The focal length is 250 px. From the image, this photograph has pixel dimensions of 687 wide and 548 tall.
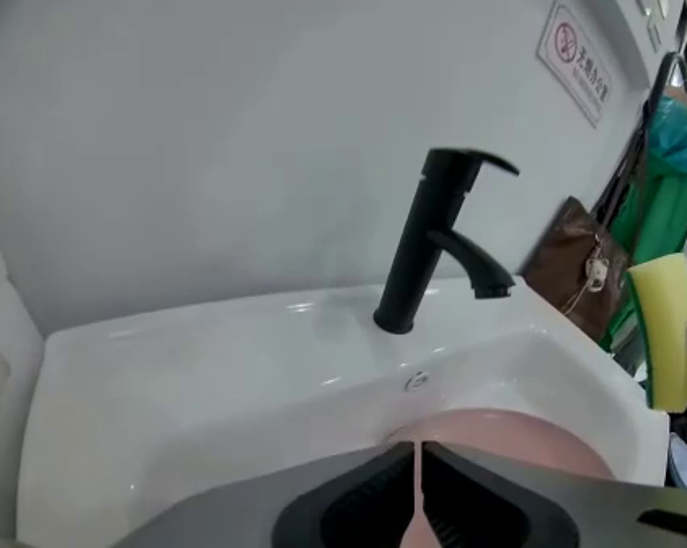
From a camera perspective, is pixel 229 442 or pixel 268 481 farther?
pixel 229 442

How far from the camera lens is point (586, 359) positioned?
24.6 cm

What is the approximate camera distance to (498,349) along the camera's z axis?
28.6 centimetres

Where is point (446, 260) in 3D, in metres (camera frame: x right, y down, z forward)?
(0.157, -0.026, 0.363)

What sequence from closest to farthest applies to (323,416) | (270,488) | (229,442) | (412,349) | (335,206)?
(270,488) < (229,442) < (323,416) < (412,349) < (335,206)

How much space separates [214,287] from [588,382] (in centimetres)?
51.7

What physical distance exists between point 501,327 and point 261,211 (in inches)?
12.99

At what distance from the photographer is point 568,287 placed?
39.3 cm

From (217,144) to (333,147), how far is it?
0.102 metres

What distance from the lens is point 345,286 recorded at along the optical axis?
326 mm

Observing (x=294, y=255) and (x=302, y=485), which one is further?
(x=294, y=255)

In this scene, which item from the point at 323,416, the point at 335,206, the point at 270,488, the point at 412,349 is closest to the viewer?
the point at 270,488

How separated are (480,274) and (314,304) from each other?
0.570ft

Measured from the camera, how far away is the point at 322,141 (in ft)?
0.764

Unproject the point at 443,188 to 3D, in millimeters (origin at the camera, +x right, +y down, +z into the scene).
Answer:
(72, -68, 177)

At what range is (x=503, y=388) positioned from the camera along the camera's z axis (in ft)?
1.043

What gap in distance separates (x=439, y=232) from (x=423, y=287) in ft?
0.201

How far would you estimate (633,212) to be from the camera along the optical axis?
14.11 inches

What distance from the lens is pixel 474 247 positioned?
155 mm

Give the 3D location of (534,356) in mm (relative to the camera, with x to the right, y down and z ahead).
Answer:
(303, 126, 301)

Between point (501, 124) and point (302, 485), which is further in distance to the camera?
point (501, 124)

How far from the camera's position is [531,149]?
30.6 centimetres

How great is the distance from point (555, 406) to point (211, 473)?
47.0cm
